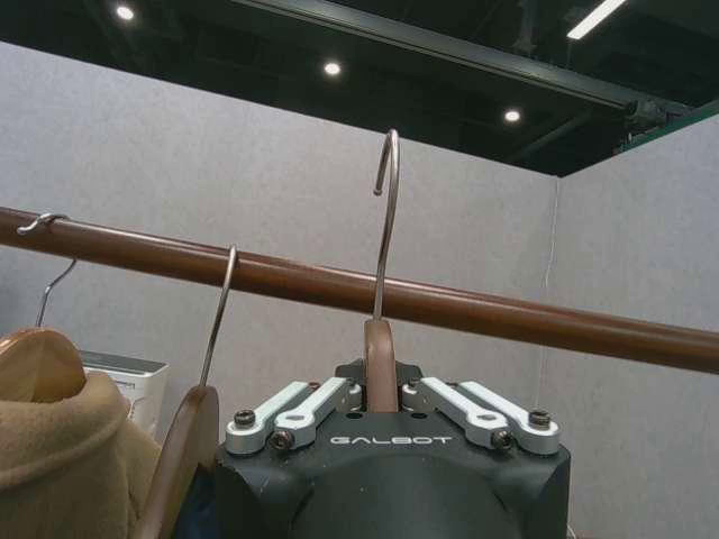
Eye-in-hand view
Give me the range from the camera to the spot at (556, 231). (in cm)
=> 211.0
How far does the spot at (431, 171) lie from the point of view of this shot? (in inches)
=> 79.9
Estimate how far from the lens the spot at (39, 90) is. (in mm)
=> 1780
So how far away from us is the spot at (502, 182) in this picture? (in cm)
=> 208.8
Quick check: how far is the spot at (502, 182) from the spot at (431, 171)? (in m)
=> 0.352
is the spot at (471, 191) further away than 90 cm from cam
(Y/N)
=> Y.
